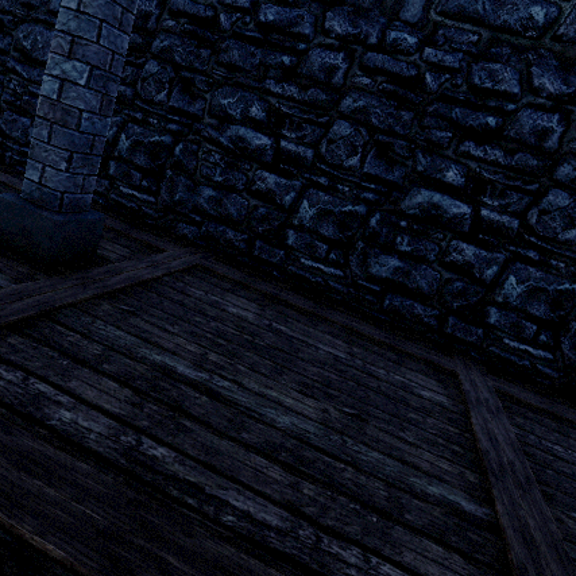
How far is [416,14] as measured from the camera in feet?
14.4

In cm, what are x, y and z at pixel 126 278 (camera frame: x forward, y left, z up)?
(339, 126, 9)

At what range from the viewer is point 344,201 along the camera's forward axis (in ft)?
14.8

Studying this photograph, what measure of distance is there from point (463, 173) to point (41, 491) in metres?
4.15

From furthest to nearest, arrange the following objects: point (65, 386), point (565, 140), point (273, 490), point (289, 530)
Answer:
point (565, 140), point (65, 386), point (273, 490), point (289, 530)

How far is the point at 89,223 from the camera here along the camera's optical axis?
341 centimetres

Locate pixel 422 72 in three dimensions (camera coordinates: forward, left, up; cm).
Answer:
(424, -139, 223)

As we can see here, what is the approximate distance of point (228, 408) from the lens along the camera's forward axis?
2322 mm

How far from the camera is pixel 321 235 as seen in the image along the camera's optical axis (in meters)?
4.62

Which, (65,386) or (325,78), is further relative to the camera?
(325,78)

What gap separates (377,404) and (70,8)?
3.37 metres

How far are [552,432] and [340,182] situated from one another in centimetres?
292

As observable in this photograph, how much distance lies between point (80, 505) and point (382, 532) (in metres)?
1.18

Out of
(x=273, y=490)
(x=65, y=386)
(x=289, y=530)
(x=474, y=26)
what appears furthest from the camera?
(x=474, y=26)

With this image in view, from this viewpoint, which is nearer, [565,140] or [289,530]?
[289,530]

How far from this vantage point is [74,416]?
1906 mm

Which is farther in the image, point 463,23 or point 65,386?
point 463,23

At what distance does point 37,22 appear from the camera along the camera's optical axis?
5.31 m

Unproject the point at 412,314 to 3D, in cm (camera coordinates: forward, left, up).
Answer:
(453, -130, -26)

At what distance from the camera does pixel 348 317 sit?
4321 mm

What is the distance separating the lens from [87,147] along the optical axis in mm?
3148

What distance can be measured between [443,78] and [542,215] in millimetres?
1676

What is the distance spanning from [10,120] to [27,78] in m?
0.59
